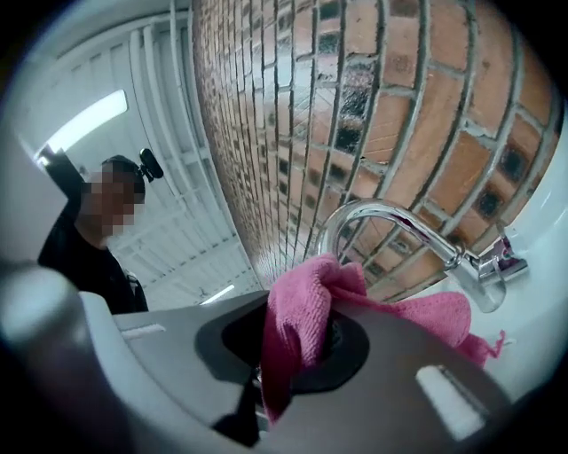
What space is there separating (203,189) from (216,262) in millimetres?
1819

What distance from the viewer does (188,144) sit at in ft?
3.510

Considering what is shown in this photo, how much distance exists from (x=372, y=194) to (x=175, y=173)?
5.385ft

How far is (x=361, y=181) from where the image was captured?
0.217m

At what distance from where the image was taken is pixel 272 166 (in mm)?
417

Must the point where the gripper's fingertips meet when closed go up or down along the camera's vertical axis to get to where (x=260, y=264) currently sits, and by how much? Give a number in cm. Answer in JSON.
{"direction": "down", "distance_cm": 45.9}

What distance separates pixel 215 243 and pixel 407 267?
2700mm

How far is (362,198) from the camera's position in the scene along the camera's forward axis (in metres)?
0.231

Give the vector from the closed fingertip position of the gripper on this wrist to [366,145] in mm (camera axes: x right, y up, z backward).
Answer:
(135, 179, -72)

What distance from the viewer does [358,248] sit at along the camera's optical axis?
29.6cm

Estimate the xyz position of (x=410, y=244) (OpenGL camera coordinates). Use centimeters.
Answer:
(22.0, -3.5, -18.6)

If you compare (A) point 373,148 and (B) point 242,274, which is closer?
(A) point 373,148

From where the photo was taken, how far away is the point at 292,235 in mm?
537

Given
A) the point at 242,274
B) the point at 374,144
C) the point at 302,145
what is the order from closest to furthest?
the point at 374,144
the point at 302,145
the point at 242,274

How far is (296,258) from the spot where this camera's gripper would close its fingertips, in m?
0.520

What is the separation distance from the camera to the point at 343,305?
3.11 inches

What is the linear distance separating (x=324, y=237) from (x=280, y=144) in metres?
0.314

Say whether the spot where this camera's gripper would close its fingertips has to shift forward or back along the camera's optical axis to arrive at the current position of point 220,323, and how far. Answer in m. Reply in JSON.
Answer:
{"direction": "back", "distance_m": 0.052}

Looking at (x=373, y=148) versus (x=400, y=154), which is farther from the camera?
(x=373, y=148)

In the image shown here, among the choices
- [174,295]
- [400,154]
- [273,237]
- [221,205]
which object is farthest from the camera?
[174,295]

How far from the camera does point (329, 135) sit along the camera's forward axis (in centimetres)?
21.8

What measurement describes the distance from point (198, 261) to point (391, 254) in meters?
2.852

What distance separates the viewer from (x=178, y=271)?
6.856 feet

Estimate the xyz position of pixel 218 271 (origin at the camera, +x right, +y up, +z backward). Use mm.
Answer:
(-1611, -1136, -2920)

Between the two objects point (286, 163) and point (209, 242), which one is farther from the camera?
point (209, 242)

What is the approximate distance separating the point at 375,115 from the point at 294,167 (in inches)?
8.93

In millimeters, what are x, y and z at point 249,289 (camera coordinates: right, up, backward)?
(-1354, -2434, -4634)
